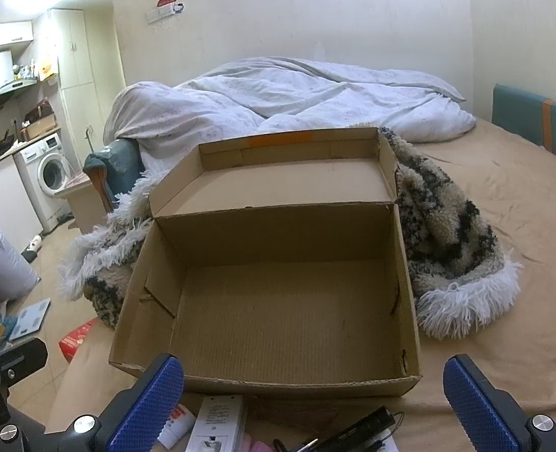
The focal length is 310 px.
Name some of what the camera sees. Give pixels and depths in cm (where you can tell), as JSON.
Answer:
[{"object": "rumpled white duvet", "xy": [288, 104], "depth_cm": 120.4}, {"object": "red label", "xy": [179, 411]}, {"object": "fuzzy black-and-white blanket", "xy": [450, 241], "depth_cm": 35.6}, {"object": "empty cardboard box", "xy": [267, 312], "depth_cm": 36.2}]

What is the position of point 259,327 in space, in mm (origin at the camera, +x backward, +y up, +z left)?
(-352, -117, 23)

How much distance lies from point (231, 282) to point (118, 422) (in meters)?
0.338

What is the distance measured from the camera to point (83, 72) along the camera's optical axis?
103.49 inches

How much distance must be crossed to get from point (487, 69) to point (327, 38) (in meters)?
0.896

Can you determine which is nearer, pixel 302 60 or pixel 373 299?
pixel 373 299

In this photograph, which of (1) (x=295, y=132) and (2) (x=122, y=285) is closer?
(2) (x=122, y=285)

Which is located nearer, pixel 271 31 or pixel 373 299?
pixel 373 299

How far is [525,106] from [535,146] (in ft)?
0.793

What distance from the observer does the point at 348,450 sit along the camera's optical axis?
212mm

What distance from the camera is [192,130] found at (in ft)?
2.128

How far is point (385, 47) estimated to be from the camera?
1.455m

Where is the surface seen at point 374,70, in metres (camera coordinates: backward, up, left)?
(-1.496, 0.861, -0.488)

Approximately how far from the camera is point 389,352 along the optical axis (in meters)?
0.297

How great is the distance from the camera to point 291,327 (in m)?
0.343

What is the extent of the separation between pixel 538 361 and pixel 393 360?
176 millimetres

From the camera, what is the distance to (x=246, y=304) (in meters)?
0.375

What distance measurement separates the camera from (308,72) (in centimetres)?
145.3
